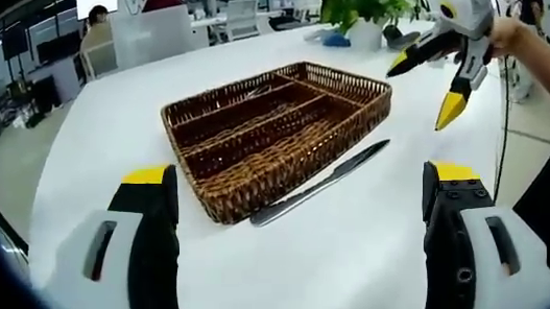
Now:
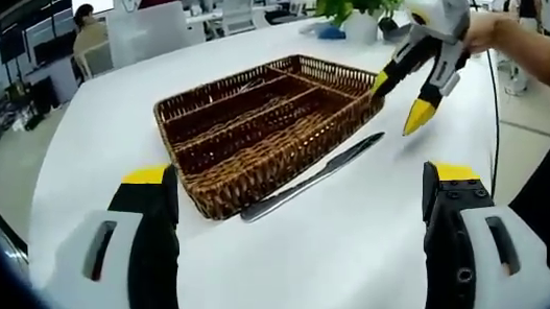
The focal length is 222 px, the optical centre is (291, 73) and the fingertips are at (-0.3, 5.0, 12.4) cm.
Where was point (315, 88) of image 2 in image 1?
[322, 95]
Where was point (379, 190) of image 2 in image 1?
[385, 195]
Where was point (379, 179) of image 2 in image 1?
[385, 185]
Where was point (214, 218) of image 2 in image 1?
[224, 222]
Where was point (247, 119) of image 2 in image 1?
[256, 125]
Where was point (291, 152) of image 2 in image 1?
[301, 158]
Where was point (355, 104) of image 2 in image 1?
[362, 112]
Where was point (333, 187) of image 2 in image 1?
[340, 193]
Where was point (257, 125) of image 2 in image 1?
[266, 131]
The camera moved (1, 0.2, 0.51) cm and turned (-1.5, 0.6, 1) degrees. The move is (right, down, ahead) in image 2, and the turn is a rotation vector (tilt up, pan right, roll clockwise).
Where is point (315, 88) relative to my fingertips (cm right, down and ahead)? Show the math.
Same point in image 1: (322, 95)
Lens distortion: small
Corrected for the turn = (322, 95) rotated by (1.5, -0.6, -1) degrees = (320, 89)
Disparity in x = 320 − 315 = 5 px, too small to triangulate
Estimated depth ≈ 36.4 cm
Right of the camera = (x − centre x) × depth ÷ focal length = (315 − 291) × 36.4 ÷ 222 = 3.9 cm
Down from the camera = (y − centre y) × depth ÷ focal length = (88 − 73) × 36.4 ÷ 222 = 2.5 cm
Offset = (right, down, depth) − fingertips = (3.9, 2.5, 36.4) − (-0.3, 5.0, 12.4) = (4.2, -2.5, 24.0) cm
Would closing now pinch that exact spot? no
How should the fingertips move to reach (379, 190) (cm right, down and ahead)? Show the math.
Same point in image 1: (385, 195)
Lens distortion: too large to triangulate
Estimated depth ≈ 21.0 cm
Right of the camera ≈ 9.9 cm
Down from the camera ≈ 13.1 cm
Offset = (right, down, depth) − fingertips = (9.9, 13.1, 21.0) − (-0.3, 5.0, 12.4) = (10.2, 8.1, 8.6) cm
Would closing now pinch that exact spot? no
